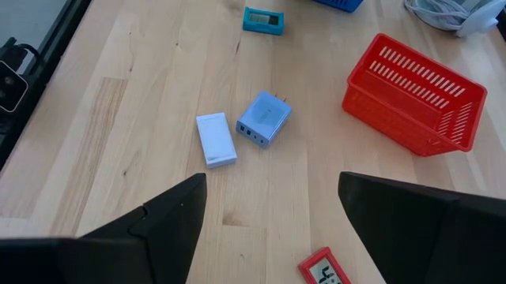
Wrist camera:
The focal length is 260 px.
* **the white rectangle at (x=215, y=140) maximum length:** 6.3 centimeters
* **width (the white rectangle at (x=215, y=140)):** 3.5 centimeters
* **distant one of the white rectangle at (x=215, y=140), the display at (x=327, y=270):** the white rectangle
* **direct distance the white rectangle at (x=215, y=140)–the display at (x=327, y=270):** 17.9 centimeters
